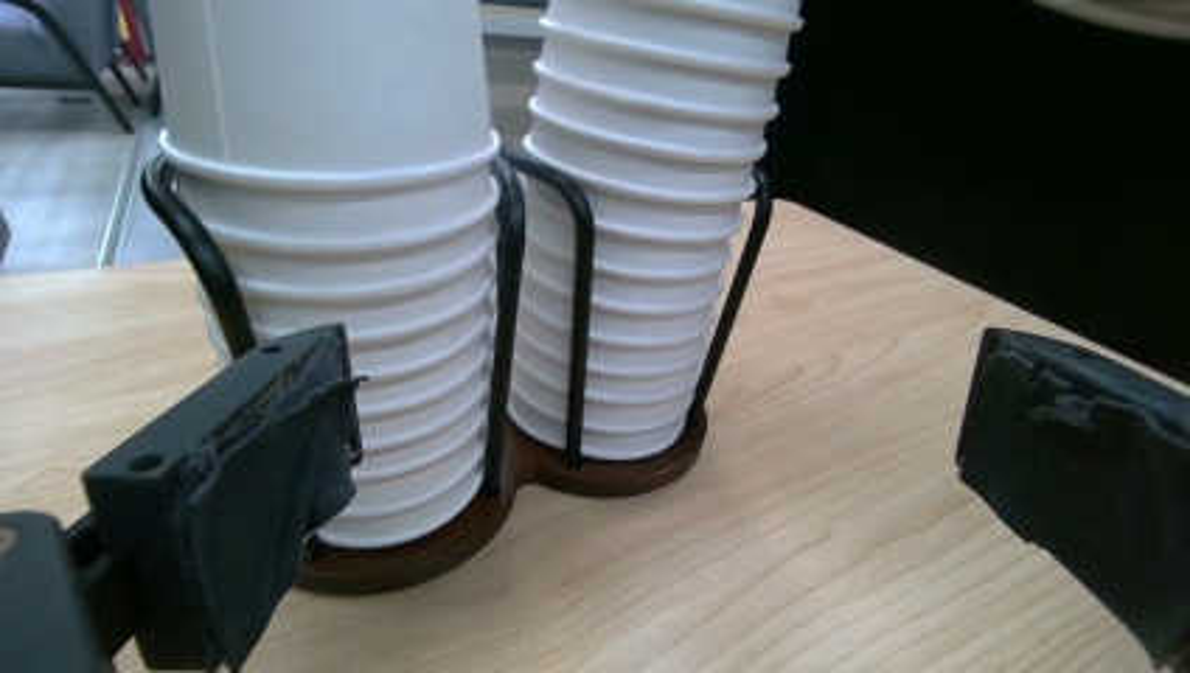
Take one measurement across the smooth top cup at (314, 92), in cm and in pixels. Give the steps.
True size ≈ 7.4 cm
Opposite edges: (164, 92), (486, 92)
Size in pixels = 486 − 164 = 322 px
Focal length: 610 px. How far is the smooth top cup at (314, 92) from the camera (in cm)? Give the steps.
Depth = focal length × true size ÷ size in pixels = 610 × 7.4 ÷ 322 = 14.0 cm
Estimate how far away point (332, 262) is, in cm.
14.7
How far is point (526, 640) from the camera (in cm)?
19.7
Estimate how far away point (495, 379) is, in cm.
20.7
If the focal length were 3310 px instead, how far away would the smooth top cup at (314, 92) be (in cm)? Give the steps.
Depth = focal length × true size ÷ size in pixels = 3310 × 7.4 ÷ 322 = 76.1 cm
